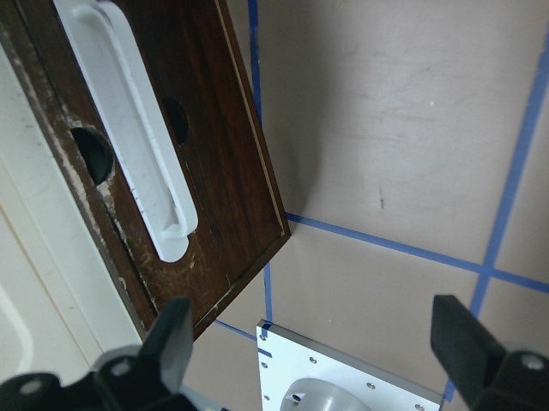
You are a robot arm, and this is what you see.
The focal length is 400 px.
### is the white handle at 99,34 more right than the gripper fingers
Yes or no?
No.

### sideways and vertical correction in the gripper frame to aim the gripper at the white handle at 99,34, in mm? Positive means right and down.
(-127, -123)

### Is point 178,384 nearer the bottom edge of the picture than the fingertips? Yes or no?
Yes.

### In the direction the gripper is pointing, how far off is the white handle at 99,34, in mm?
114

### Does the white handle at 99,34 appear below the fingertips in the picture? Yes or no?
No.

